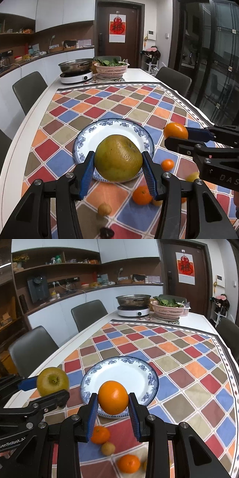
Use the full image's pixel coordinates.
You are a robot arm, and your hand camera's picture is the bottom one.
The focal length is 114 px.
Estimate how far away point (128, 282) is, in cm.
162.9
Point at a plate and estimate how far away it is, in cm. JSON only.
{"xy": [129, 375], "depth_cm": 33.4}
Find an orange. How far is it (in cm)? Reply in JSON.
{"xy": [113, 400], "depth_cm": 10.2}
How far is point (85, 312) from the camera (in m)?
0.879
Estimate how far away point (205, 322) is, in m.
0.627
